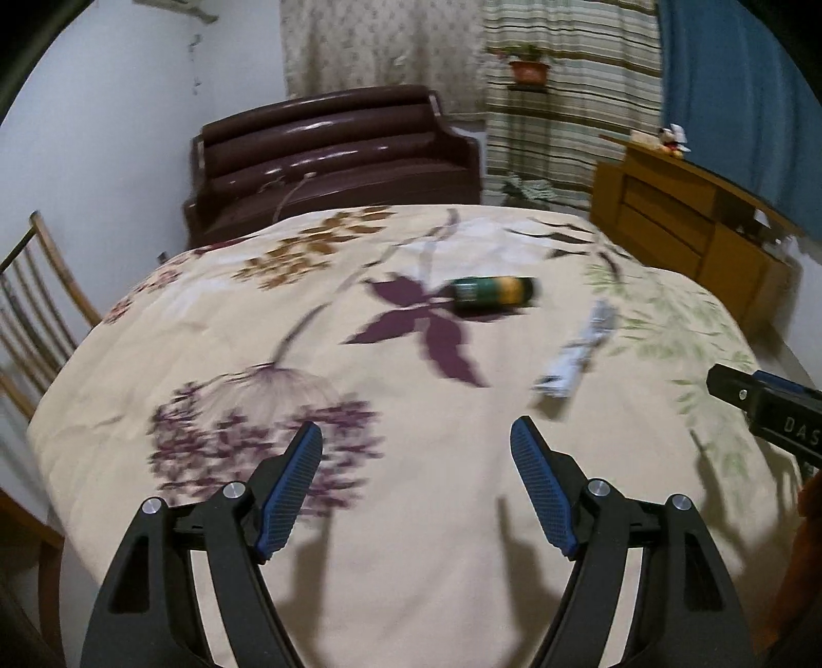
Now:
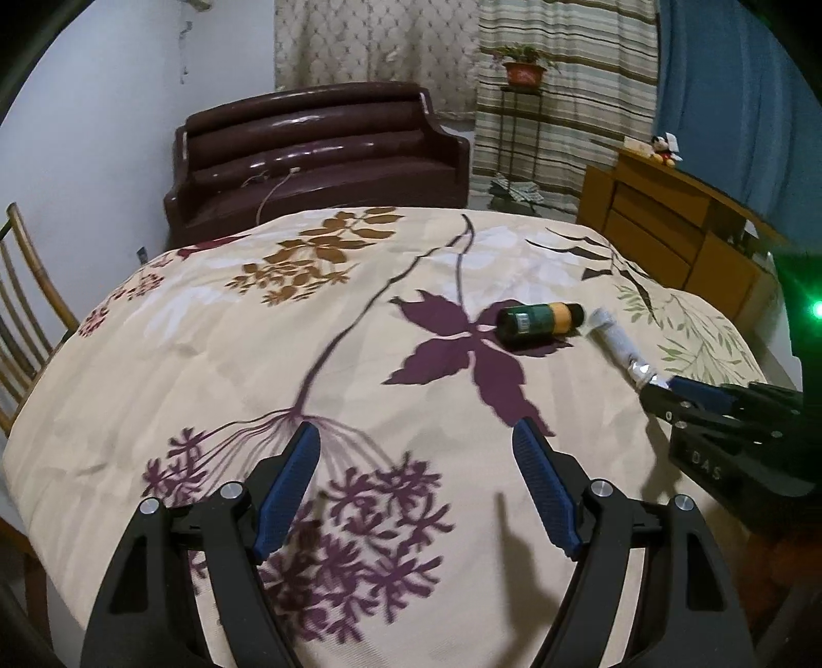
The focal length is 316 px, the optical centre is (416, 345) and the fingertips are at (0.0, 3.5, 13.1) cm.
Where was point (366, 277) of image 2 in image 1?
[346, 264]
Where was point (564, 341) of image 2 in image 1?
[514, 311]
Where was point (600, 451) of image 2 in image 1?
[534, 404]
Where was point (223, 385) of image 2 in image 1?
[220, 350]
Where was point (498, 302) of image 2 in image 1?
[457, 279]
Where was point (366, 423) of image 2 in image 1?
[326, 371]
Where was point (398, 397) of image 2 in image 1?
[353, 353]
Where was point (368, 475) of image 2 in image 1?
[321, 409]
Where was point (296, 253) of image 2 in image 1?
[292, 248]
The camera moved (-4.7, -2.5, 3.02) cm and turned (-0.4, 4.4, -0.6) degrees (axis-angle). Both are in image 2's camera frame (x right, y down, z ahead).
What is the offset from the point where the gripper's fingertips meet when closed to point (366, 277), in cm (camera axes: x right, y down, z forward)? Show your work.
Match in image 1: (346, 264)
Lens distortion: small
Corrected for the turn = (346, 264) rotated by (0.4, -4.4, 0.6) degrees = (321, 259)
Parallax in x = 321 - 366 = -45 px
Pixels from centre = 321 - 416 = -95 px
Depth = (focal length * move right - pixels from centre * move ahead) / parallax = (316 * (-4.7) - (-95) * 3.02) / (-45) = (-1485.2 - (-286.9)) / (-45) = -1198.3 / (-45) = 26.6 cm
Right of the camera ~ -4.3 cm
Down from the camera ~ -5.9 cm
From the fingertips = (right, down, depth) - fingertips = (-4.3, -5.9, 26.6) - (0.0, 3.5, 13.1) = (-4.3, -9.4, 13.5) cm
If I closed now, would that point be between the fingertips? no
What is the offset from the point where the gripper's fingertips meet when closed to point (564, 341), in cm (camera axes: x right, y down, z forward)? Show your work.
Match in image 1: (514, 311)
Lens distortion: too large to triangulate
Depth by eye ~ 20.5 cm
Right of the camera ~ 10.5 cm
Down from the camera ~ -0.3 cm
From the fingertips = (right, down, depth) - fingertips = (10.5, -0.3, 20.5) - (0.0, 3.5, 13.1) = (10.5, -3.8, 7.4) cm
If I closed now, would that point be between the fingertips? no
